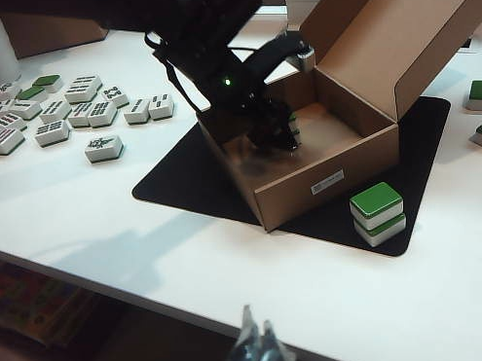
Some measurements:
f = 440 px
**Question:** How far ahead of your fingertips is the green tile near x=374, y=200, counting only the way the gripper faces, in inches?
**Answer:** 11.6 inches forward.

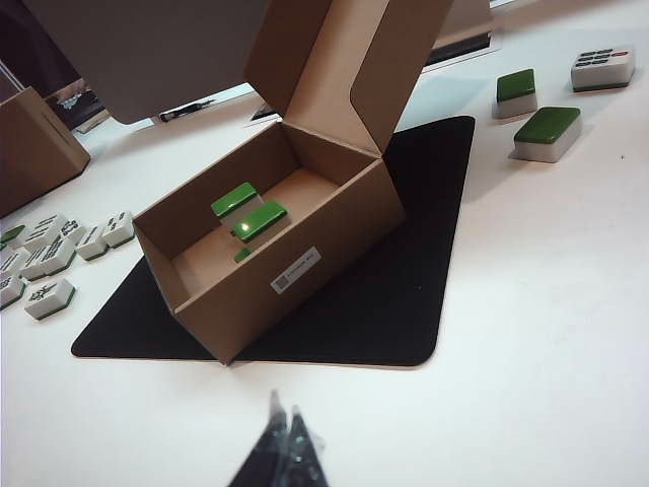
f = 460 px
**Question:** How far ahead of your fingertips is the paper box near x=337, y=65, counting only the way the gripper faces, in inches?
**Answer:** 15.9 inches forward.

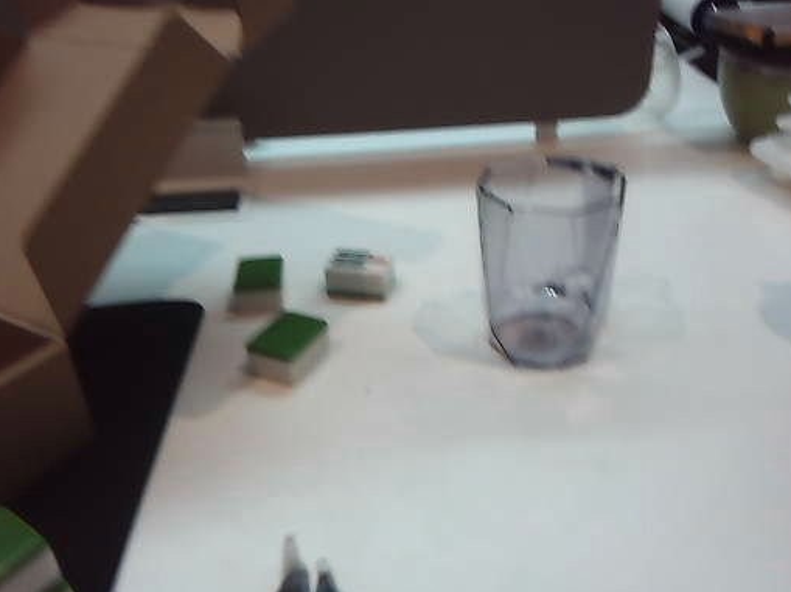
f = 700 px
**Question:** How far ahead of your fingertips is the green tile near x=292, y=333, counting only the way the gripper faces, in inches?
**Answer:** 11.5 inches forward.

